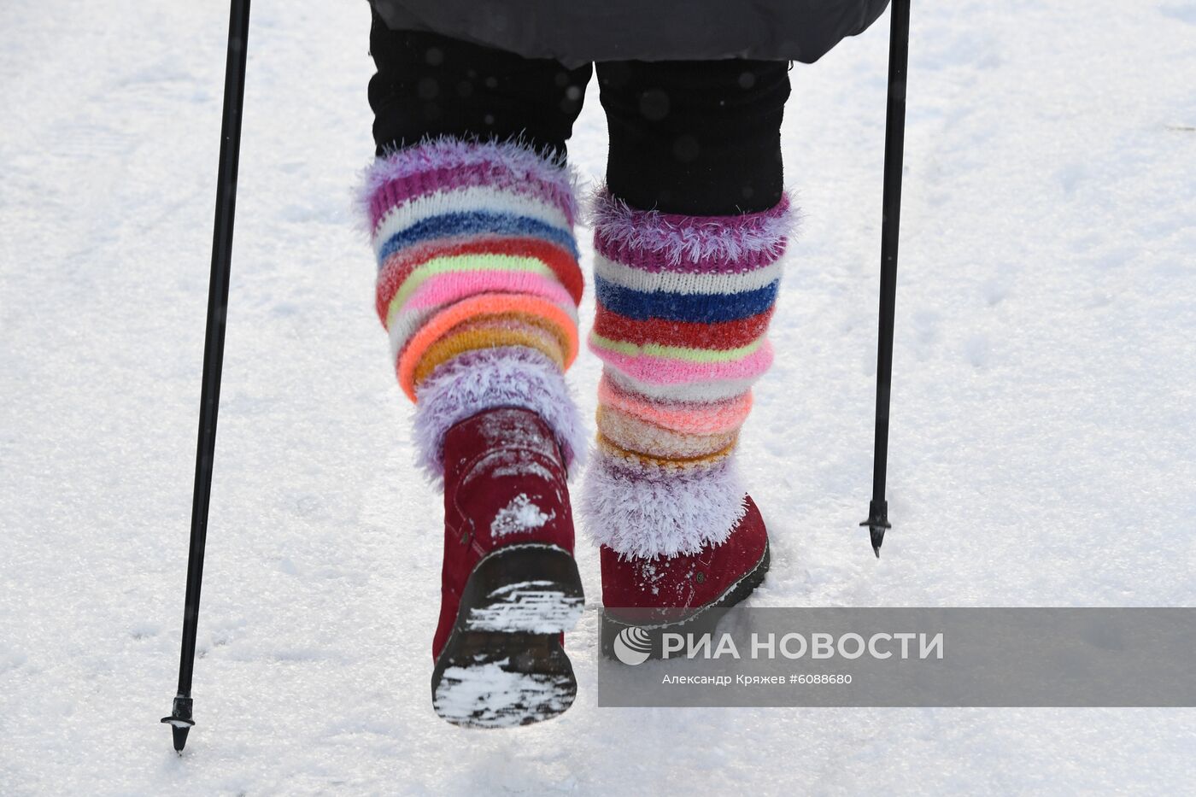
How far does the black pant leg at pixel x=468, y=91 sit from the red boot at pixel x=504, y=575? (Unit: metres) Answer: about 0.38 metres
Does the red boot at pixel x=504, y=575 have a width larger than 0.2 metres? Answer: no
